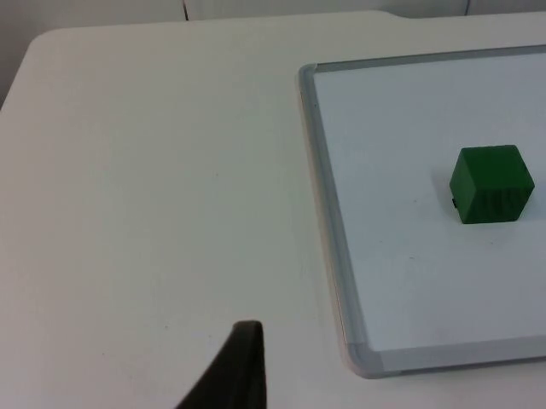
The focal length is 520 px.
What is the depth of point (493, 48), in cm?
65.8
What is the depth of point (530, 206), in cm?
49.1
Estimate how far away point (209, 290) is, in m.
0.447
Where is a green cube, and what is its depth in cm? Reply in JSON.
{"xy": [491, 185], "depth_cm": 43.9}
